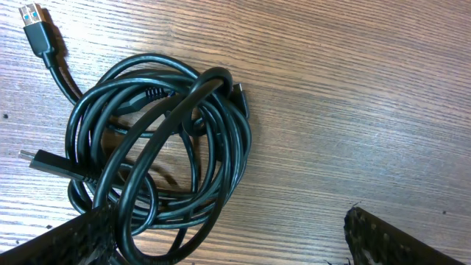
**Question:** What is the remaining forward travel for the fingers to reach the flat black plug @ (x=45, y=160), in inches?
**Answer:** 2in

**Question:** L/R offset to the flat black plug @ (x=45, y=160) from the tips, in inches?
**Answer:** left: 5in

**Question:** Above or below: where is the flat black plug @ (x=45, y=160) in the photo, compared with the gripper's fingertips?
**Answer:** above

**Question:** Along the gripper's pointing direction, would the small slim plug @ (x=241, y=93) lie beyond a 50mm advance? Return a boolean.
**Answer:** true

